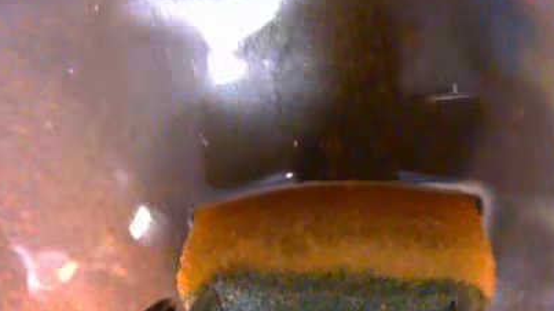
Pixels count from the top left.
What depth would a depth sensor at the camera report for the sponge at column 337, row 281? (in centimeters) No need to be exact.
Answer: Maybe 7 centimeters.
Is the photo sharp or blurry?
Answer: Blurry
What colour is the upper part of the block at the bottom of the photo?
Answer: Orange
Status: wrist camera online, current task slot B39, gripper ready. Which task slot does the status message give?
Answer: B39
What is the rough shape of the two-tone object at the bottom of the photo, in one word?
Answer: Rectangular
